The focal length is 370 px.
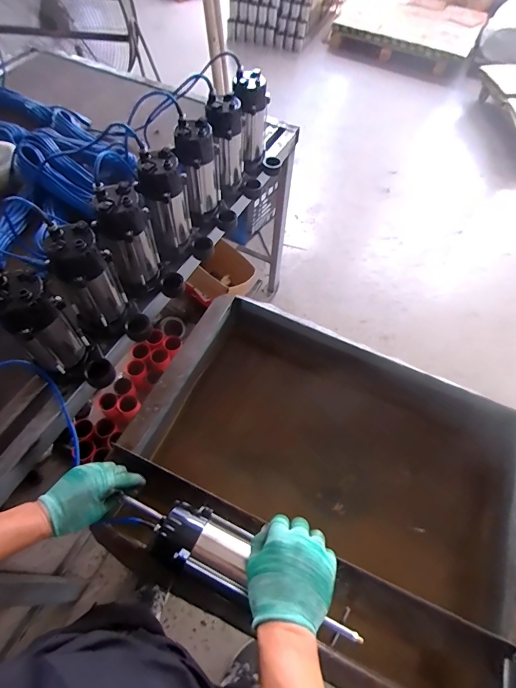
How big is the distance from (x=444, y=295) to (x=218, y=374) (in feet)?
4.98

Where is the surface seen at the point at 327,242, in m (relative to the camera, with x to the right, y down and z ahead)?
(0.384, -0.559, 2.070)

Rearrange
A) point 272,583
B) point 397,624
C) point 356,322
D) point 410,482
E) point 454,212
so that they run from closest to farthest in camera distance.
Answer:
point 272,583, point 397,624, point 410,482, point 356,322, point 454,212

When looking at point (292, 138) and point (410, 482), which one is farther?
point (292, 138)

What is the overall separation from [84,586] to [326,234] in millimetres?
1893

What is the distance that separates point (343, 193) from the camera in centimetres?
225.3

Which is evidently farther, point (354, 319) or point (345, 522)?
point (354, 319)

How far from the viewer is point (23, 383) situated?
719mm

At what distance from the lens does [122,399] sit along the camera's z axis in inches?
55.85

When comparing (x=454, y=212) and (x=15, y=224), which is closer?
(x=15, y=224)

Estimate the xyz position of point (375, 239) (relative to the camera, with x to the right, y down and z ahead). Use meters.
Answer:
(0.660, -0.585, 2.119)

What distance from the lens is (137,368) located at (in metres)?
1.53

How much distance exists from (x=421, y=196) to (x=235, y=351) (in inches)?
75.93

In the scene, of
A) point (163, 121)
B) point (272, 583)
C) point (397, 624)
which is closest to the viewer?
point (272, 583)

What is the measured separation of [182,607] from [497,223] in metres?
2.51

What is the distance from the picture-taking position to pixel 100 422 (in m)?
1.39

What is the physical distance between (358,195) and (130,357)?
1637mm

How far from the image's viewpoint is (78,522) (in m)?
0.55

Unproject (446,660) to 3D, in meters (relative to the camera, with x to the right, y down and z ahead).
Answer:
(0.321, 0.538, 0.627)

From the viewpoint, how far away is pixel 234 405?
1.01 m

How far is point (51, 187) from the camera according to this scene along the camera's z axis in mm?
987

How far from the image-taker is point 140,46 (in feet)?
6.37

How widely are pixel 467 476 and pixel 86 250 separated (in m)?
0.91
